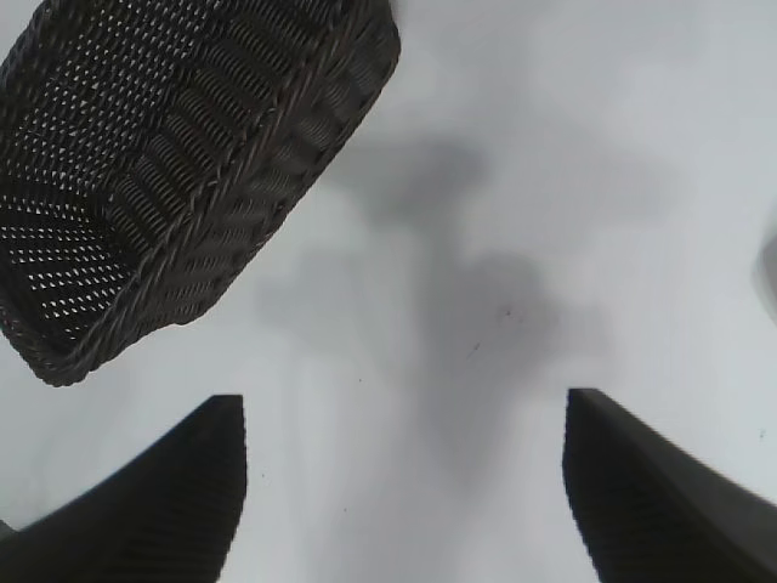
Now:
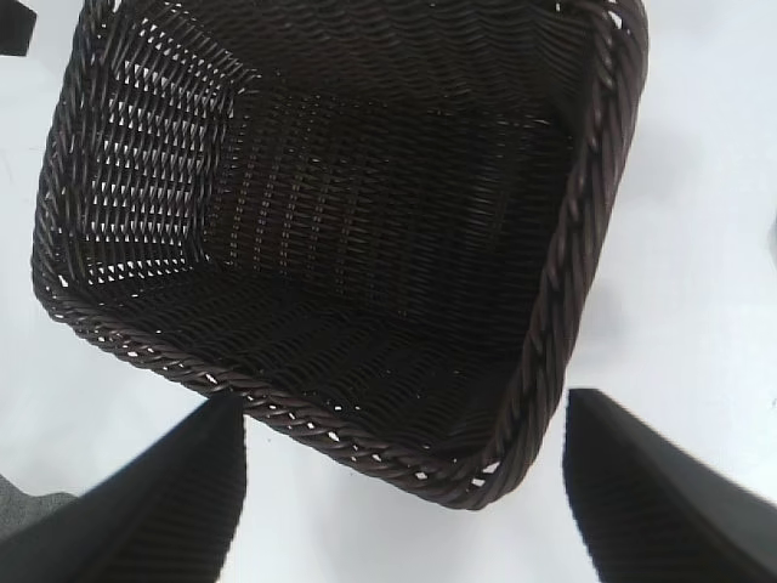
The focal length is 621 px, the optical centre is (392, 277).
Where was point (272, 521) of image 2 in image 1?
[261, 564]
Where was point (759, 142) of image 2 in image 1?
[736, 184]
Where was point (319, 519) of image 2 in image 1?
[309, 561]
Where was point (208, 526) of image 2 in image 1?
on the gripper
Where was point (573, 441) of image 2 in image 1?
on the gripper
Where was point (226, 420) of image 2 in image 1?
on the gripper
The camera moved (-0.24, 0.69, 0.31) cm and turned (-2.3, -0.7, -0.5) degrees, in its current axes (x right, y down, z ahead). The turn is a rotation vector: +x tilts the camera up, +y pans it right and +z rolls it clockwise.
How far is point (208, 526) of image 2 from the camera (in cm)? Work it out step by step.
In image 1: it moves with the camera, so can't triangulate
Estimated depth ≈ 10.1 cm
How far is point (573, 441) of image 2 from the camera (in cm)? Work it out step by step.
In image 1: it moves with the camera, so can't triangulate
Estimated depth ≈ 11.6 cm
